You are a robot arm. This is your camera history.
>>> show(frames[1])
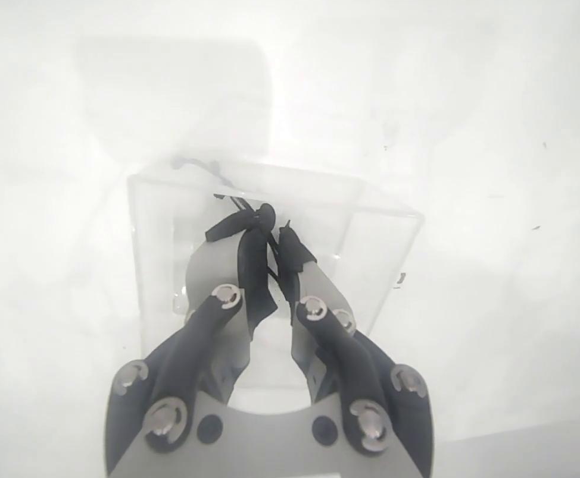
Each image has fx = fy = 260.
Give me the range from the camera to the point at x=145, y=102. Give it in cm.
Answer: Around 10.1cm.
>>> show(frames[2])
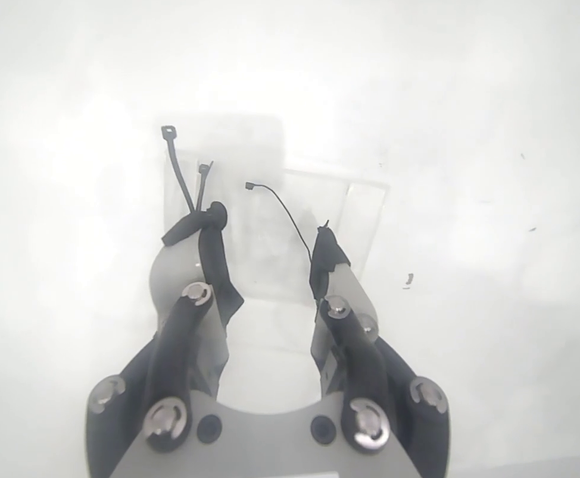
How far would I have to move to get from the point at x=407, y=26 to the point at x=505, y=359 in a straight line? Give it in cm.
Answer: Around 23.1cm.
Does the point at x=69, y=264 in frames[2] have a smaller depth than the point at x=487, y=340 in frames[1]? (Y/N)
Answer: Y.
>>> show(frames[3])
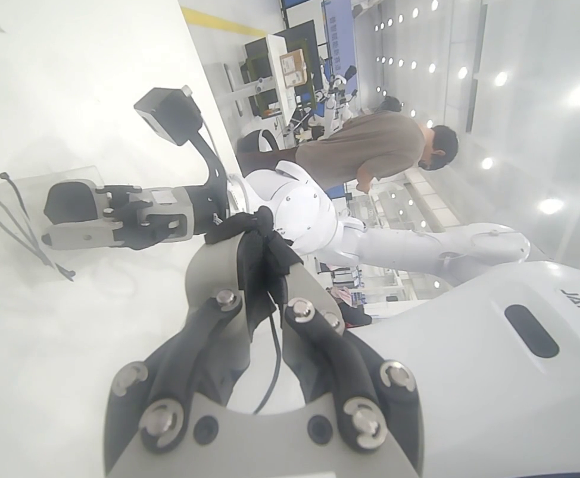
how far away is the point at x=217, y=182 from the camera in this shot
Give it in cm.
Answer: Around 28.2cm.
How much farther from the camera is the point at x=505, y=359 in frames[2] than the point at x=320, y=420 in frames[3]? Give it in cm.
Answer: 14.6cm.
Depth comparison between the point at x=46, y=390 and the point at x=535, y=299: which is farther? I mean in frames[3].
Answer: The point at x=535, y=299.
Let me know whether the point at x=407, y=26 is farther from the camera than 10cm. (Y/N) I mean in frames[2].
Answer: Y.
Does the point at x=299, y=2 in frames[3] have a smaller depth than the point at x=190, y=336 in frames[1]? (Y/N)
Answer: N.
